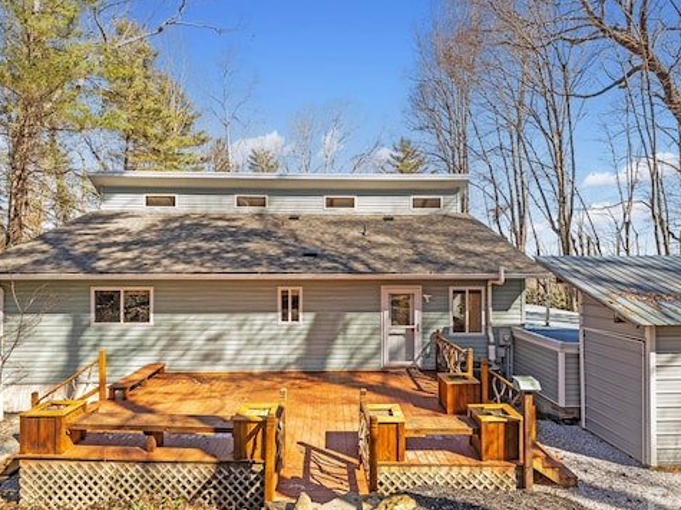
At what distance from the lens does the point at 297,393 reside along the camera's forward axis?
840 cm

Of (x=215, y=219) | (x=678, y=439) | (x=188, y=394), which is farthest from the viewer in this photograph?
(x=215, y=219)

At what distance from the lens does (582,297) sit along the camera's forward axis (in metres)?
8.15

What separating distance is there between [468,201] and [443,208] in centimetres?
1079

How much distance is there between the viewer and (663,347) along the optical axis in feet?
21.3

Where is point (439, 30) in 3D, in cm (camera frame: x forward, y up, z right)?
(2161, 1075, 474)

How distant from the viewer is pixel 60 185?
612 inches

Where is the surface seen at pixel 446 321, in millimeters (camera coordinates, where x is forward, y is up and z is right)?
(10212, -1541, 2442)

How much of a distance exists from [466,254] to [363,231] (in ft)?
9.37

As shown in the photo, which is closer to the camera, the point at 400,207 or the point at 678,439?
the point at 678,439

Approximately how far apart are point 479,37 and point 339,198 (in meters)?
11.1

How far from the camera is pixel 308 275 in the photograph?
9.54 meters

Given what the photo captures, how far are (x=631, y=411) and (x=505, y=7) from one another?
14.6m

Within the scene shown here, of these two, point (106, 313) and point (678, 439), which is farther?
point (106, 313)

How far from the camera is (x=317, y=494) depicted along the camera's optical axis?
5.03 meters

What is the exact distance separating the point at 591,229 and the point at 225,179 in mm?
19990

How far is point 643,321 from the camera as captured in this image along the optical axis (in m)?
6.25

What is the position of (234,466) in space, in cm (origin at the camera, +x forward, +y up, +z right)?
(524, -253, -127)

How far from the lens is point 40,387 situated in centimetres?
937

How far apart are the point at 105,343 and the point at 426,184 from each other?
9701mm

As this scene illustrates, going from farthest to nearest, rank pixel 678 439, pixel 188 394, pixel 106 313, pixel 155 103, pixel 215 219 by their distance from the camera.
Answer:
pixel 155 103 → pixel 215 219 → pixel 106 313 → pixel 188 394 → pixel 678 439

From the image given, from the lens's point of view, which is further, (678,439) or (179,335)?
(179,335)

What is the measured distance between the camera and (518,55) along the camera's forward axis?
62.5 ft
